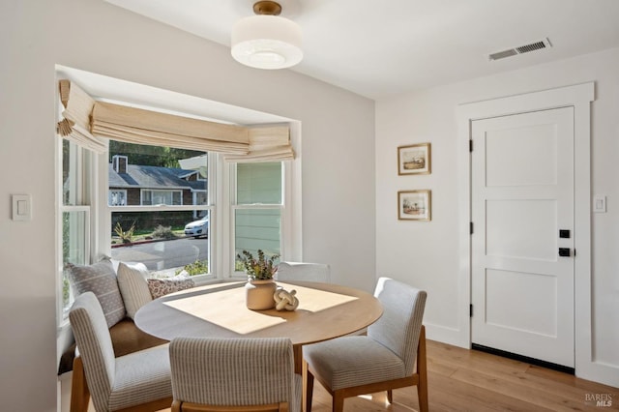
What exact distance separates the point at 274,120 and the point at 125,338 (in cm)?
197

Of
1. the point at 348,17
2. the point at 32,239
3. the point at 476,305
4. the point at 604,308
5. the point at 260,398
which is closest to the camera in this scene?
the point at 260,398

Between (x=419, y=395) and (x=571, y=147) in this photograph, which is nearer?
(x=419, y=395)

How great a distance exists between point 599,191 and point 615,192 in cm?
10

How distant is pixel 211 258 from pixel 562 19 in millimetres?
3068

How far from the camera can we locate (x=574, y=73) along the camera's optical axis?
2.79 meters

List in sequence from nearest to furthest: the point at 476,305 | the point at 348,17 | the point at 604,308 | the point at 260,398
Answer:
1. the point at 260,398
2. the point at 348,17
3. the point at 604,308
4. the point at 476,305

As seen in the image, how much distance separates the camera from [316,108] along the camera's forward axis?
10.7ft

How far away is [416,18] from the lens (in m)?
2.20

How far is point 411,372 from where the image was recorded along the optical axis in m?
1.92

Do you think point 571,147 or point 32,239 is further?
point 571,147

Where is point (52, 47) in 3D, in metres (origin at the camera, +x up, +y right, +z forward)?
(0.81, -1.32, 1.84)

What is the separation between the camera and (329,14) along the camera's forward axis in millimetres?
2148

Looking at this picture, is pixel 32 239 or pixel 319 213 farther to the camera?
pixel 319 213

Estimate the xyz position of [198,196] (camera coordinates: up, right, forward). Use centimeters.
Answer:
(8, -96, 310)

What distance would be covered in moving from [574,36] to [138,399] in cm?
337

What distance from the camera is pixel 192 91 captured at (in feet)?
7.89

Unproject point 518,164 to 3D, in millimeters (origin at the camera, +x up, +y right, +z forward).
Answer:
(351, 1790, 3068)

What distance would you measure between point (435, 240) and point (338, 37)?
2113 millimetres

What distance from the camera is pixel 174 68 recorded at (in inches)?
91.1

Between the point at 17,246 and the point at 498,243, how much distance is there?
342cm

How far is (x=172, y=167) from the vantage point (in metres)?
2.95

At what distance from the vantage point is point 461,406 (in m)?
2.37
